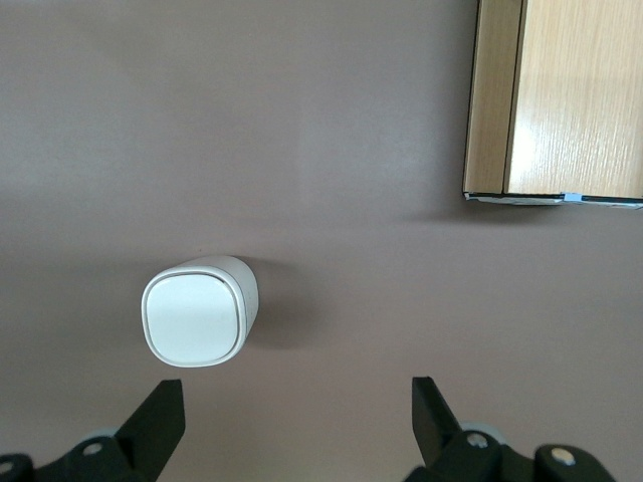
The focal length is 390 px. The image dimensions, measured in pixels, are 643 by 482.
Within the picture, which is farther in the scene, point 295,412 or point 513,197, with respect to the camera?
point 295,412

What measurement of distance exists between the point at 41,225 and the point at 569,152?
75.4 centimetres

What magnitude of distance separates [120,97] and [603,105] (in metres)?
0.646

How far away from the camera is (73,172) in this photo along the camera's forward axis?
0.601m

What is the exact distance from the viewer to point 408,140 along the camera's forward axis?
0.585m

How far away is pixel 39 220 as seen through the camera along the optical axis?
612 mm

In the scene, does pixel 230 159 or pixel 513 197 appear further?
pixel 230 159

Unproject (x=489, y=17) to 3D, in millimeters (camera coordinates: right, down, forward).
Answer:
(224, -306, 523)

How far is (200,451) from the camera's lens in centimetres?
66.0

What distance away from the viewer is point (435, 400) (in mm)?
154

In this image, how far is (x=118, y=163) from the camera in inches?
23.53

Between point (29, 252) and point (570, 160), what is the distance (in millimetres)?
785

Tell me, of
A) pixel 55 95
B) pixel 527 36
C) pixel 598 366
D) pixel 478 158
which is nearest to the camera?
pixel 527 36

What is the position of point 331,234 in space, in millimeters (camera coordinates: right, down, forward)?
(8, -11, 605)

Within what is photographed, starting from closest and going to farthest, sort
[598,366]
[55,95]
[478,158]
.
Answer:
[478,158], [55,95], [598,366]

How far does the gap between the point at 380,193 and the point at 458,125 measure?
155 mm

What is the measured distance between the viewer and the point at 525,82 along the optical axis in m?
0.426

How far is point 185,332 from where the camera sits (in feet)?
1.609

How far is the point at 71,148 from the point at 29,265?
205mm

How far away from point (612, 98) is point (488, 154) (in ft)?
0.453

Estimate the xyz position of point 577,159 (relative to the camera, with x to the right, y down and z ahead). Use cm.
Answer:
(28.3, -9.3, 43.3)

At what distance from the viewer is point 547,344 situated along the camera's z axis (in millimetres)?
622
